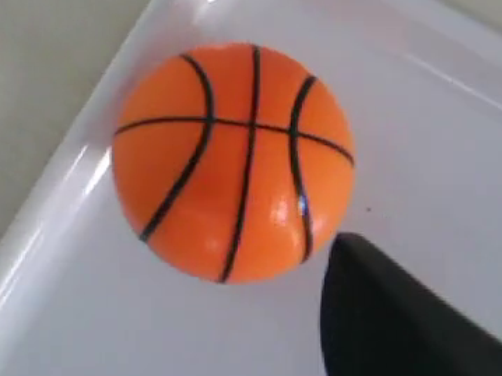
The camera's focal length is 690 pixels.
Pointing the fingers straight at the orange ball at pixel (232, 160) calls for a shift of 1.6 cm to the right and 0.9 cm up.
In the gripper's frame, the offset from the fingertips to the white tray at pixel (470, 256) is 8.4 cm to the right, 3.2 cm down and 5.7 cm forward.
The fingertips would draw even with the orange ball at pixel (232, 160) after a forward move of 3.1 cm.
